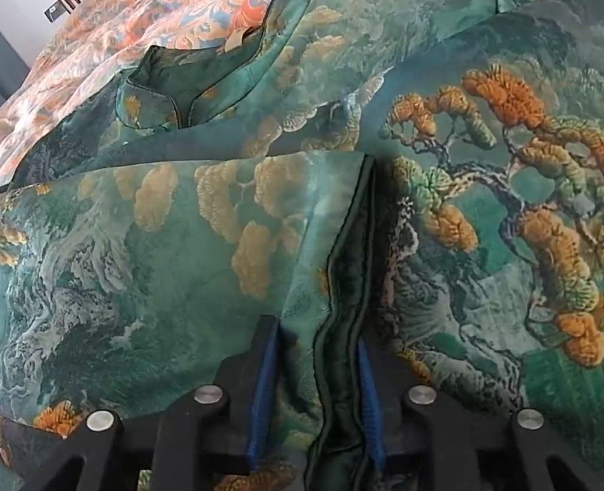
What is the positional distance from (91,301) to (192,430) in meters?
0.09

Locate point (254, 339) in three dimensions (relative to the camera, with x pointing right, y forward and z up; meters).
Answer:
(-0.013, 0.097, -0.026)

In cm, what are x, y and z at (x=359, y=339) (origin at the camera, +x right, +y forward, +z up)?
(1.6, 9.8, -2.6)

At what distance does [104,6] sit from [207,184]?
1259 millimetres

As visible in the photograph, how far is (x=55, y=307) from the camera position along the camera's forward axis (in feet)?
0.43

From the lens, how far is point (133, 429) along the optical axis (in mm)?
66

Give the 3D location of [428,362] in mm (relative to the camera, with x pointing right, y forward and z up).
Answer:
(35, 92, -33)

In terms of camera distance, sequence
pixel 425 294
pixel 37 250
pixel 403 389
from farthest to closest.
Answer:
pixel 37 250
pixel 425 294
pixel 403 389

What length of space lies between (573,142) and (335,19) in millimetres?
151

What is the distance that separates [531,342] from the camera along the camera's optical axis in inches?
3.08

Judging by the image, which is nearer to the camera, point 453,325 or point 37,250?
point 453,325

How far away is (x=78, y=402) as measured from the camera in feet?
0.36

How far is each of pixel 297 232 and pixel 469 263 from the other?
54mm

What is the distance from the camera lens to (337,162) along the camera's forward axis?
0.375 ft

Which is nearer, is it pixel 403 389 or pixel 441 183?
pixel 403 389

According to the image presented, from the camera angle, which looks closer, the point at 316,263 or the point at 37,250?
the point at 316,263

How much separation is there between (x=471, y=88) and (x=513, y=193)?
1.73 inches

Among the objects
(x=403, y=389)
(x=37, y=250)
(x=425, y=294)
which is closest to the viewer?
(x=403, y=389)

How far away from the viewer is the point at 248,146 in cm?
16.2

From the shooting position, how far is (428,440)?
0.201ft

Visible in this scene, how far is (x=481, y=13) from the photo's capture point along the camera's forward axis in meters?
0.14

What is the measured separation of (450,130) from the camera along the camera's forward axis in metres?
0.11

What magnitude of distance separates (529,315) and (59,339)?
0.17 meters
